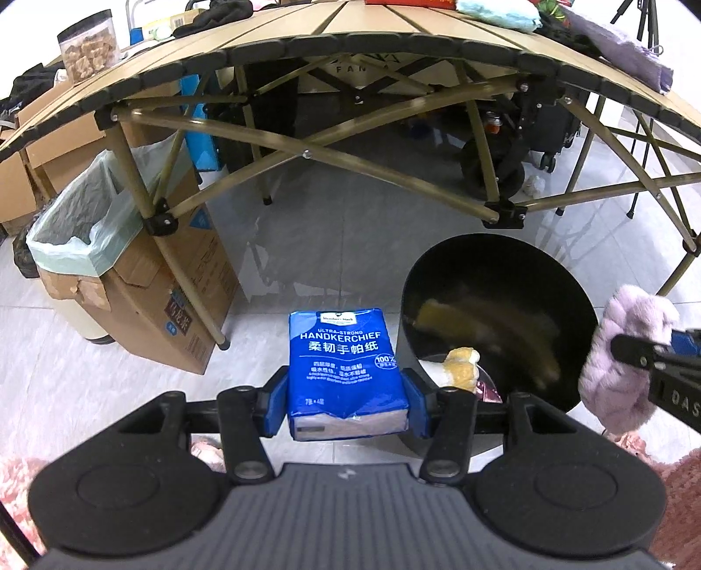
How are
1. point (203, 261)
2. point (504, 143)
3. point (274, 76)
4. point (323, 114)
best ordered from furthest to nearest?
1. point (323, 114)
2. point (504, 143)
3. point (274, 76)
4. point (203, 261)

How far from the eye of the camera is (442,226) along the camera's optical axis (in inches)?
30.56

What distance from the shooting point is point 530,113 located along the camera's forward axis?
2.045 ft

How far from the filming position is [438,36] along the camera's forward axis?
12.7cm

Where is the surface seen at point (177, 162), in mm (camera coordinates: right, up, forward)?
(-246, 190, 397)

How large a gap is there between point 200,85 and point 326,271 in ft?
1.490

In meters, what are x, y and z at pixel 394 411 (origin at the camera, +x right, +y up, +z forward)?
(0.018, -0.046, 0.120)

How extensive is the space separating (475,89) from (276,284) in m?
0.555

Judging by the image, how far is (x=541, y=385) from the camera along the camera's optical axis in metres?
0.374

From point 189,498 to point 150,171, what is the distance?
17.24 inches

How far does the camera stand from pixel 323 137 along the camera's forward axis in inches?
10.55

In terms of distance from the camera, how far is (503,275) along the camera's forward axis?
15.24 inches

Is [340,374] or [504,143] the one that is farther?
[504,143]

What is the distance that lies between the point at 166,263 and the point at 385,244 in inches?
19.05

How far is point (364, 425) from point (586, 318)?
0.311m

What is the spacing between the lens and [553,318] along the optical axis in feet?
1.157

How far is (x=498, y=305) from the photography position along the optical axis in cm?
42.6

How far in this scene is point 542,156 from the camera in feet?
3.079

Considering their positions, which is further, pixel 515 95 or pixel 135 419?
pixel 515 95

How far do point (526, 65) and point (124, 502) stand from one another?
235 millimetres

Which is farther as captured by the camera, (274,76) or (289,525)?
(274,76)

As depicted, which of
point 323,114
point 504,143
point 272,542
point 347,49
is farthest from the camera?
point 323,114

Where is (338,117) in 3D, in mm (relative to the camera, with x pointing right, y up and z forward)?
(-37, 703, 1175)
